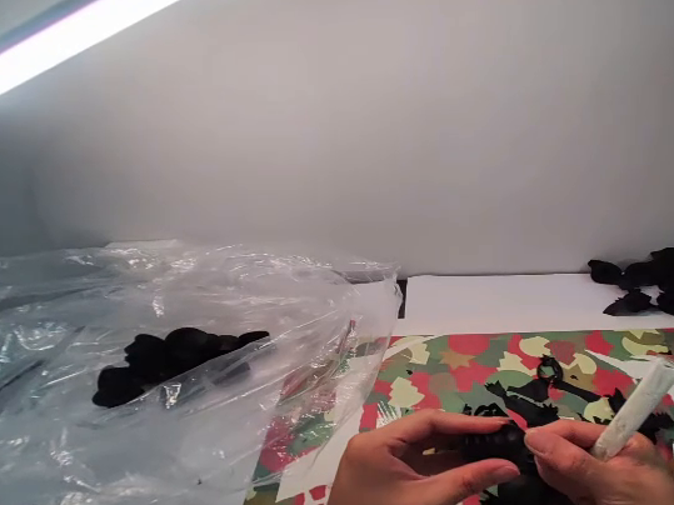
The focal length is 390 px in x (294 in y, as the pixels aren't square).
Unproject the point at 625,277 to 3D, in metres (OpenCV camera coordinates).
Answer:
(0.385, 0.042, 0.449)

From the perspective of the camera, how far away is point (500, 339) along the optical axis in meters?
0.41

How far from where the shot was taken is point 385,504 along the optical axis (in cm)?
18.7

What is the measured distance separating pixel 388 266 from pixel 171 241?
0.967 feet

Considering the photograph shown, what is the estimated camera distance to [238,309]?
42.6 cm

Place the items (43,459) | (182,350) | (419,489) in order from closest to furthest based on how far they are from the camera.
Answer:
(419,489) < (43,459) < (182,350)

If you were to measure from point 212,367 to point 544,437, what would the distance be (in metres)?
0.31

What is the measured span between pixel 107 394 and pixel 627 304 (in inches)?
23.01

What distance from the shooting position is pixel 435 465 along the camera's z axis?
9.03 inches

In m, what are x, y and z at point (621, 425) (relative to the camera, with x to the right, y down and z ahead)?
(0.159, 0.130, 0.178)

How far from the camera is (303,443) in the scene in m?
0.35

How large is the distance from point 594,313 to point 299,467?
0.39m

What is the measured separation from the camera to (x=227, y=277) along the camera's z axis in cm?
47.9

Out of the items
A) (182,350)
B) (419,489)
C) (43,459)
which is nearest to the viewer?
(419,489)

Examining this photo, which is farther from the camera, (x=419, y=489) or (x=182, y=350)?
(x=182, y=350)

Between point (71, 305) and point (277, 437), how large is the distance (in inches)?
10.96

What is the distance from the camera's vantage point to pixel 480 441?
203mm

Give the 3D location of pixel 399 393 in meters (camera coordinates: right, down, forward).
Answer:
(0.063, 0.191, 0.375)

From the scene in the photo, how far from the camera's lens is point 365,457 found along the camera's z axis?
0.21 m

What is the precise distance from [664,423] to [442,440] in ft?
0.77

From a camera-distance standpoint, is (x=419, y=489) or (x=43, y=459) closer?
(x=419, y=489)

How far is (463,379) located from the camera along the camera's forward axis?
37.2 cm
